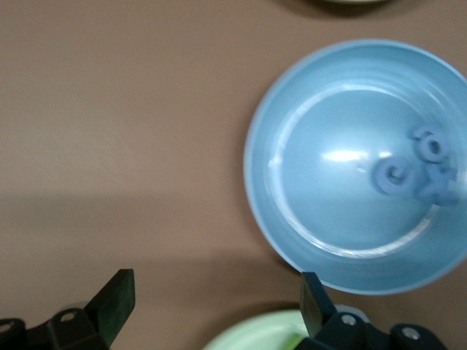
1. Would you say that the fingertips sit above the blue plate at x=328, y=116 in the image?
no
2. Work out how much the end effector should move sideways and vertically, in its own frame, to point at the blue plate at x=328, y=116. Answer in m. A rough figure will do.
right by 0.09 / up by 0.11
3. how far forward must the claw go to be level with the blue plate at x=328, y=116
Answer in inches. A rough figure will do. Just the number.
3
